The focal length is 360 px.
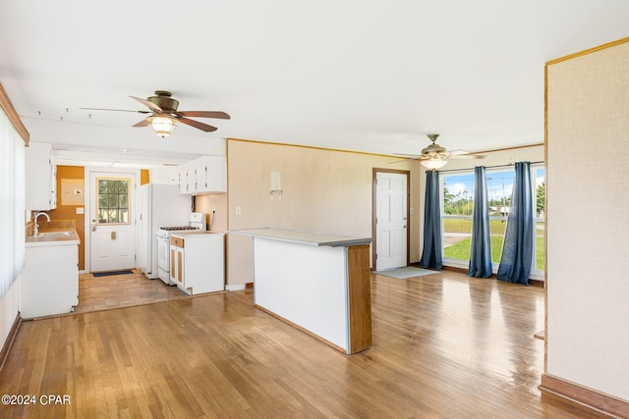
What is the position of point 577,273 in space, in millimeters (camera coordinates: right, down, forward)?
(1765, 429, 2436)

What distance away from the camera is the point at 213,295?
16.9 feet

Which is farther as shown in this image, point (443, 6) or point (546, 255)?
point (546, 255)

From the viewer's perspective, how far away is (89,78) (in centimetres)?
297

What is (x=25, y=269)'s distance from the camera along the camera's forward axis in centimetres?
408

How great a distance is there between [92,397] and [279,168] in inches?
163

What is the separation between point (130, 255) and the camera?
738cm

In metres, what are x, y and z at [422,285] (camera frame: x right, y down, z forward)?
(1.77, 1.24, 5.95)

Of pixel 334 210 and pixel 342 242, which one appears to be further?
pixel 334 210

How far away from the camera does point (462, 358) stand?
10.1 ft

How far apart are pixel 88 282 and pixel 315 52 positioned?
5.71 m

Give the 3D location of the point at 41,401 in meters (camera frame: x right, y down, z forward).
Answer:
(-1.80, 1.27, 2.40)

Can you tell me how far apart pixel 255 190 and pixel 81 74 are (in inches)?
122

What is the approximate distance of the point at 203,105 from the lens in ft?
12.4

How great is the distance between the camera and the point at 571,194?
8.11 ft

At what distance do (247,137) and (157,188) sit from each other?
2.10 meters

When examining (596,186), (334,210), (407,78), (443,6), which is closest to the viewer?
(443,6)

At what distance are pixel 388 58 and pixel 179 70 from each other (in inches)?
62.9

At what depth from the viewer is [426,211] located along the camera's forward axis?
25.2ft

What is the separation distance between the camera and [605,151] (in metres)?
2.31

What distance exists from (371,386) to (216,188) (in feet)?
12.2

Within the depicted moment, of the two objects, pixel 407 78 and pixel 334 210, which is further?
pixel 334 210

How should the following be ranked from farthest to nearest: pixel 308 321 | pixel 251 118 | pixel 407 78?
1. pixel 251 118
2. pixel 308 321
3. pixel 407 78
